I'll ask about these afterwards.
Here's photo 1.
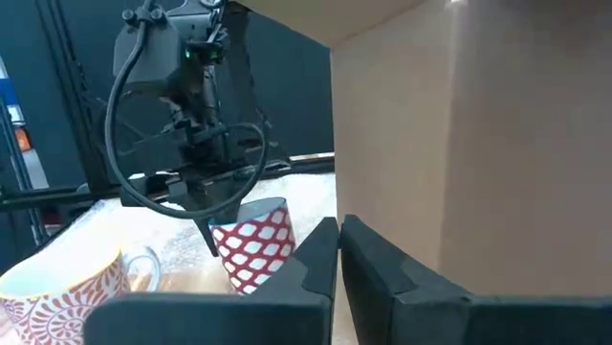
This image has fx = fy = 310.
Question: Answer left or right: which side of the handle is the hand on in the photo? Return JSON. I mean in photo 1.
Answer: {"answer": "right"}

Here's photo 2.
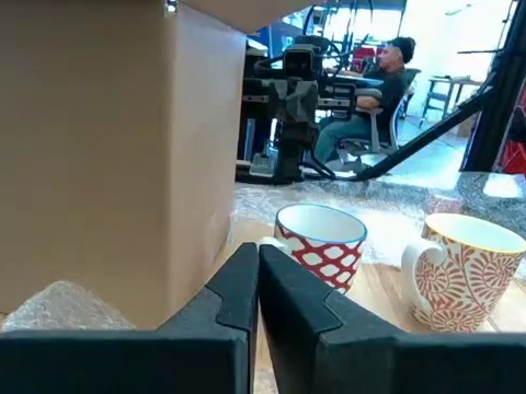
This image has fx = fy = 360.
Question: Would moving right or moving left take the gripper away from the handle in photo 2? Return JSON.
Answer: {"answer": "left"}

